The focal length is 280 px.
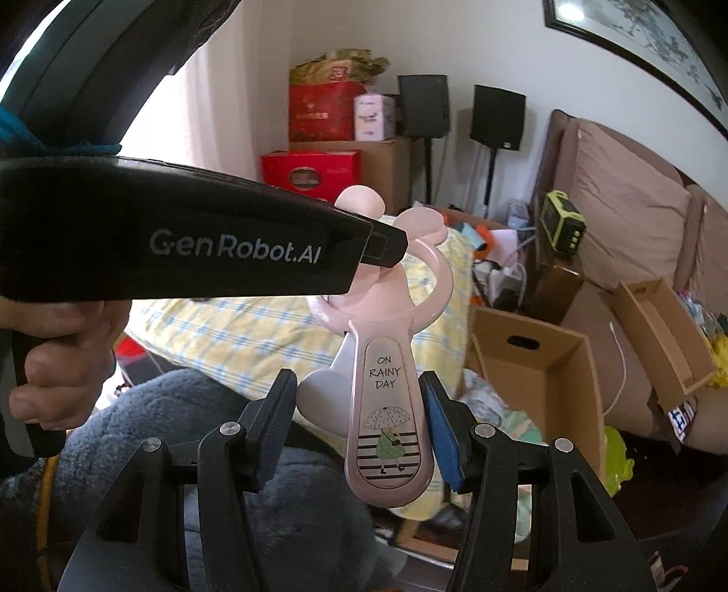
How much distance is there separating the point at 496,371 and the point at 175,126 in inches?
35.28

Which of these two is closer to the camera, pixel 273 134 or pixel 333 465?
pixel 333 465

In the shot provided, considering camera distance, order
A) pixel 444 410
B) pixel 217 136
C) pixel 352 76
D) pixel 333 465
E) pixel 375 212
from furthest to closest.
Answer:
pixel 352 76, pixel 217 136, pixel 333 465, pixel 375 212, pixel 444 410

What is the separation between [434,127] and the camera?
747mm

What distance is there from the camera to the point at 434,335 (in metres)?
0.27

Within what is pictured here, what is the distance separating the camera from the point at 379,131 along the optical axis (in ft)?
2.50

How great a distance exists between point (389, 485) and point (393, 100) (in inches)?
41.41

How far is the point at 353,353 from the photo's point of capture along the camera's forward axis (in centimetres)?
13.0

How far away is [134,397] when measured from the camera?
181mm

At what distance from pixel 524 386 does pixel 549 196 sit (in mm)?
417

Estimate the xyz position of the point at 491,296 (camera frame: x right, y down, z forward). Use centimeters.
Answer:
(32.9, -1.3, 63.5)

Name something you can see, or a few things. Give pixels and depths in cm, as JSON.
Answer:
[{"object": "grey fleece sleeve", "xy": [291, 515], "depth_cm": 14.4}]

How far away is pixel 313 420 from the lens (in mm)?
113

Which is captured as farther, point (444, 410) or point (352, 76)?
point (352, 76)

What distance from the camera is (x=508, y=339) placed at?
459mm

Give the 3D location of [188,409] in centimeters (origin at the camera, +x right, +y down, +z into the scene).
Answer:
(-14.7, 9.4, 19.8)

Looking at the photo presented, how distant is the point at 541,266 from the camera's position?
0.44m

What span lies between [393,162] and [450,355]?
0.70m
